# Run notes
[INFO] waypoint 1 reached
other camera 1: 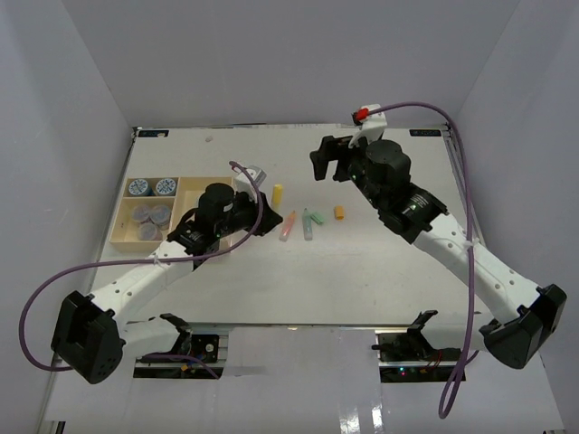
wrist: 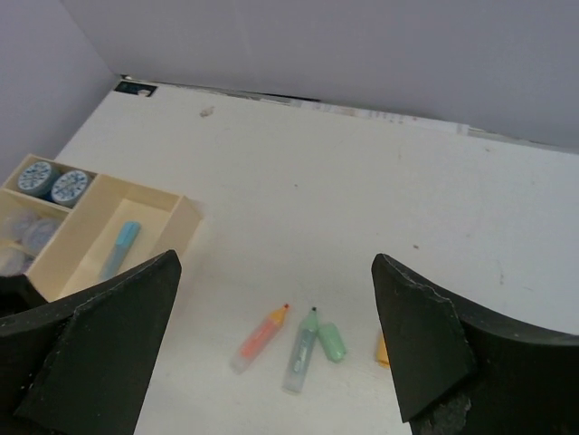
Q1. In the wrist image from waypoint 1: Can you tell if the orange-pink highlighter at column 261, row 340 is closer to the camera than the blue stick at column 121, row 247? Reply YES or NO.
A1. YES

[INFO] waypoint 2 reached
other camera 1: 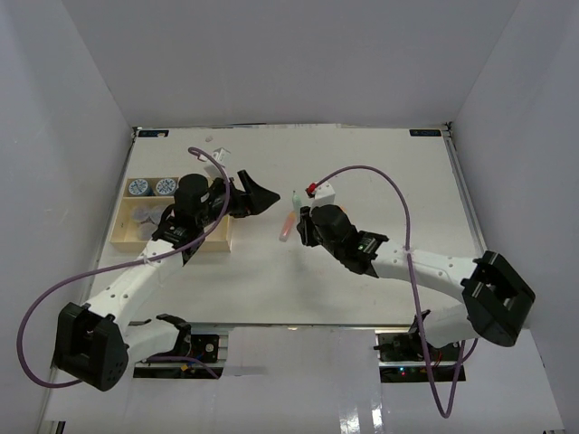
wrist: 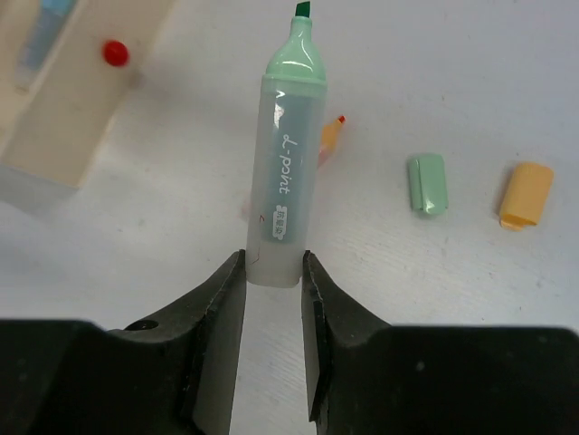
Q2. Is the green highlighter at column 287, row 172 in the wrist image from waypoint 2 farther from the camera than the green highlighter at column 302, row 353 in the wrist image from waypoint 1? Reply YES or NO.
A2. NO

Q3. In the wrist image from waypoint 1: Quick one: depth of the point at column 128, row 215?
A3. 0.600 m

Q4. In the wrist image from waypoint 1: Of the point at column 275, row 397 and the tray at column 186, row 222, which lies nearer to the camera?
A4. The point at column 275, row 397

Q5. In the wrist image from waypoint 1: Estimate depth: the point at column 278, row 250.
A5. 0.525 m

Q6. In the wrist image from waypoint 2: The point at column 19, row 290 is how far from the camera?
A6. 0.295 m

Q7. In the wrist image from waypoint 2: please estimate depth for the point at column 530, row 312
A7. 0.235 m

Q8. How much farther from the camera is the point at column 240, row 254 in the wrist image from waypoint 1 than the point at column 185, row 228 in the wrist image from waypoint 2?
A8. 0.251 m

